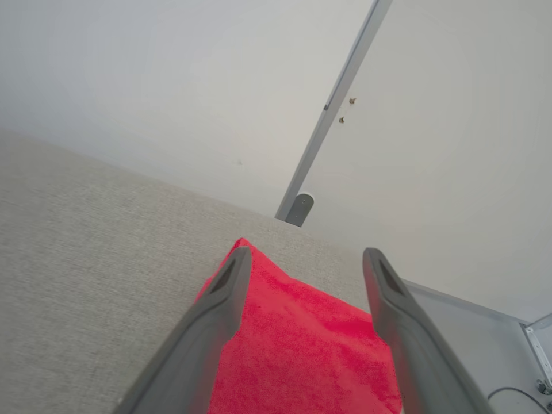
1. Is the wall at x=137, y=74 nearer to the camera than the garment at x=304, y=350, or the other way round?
the garment
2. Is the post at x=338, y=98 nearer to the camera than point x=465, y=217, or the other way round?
the post at x=338, y=98
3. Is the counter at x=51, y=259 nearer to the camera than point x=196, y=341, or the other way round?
point x=196, y=341
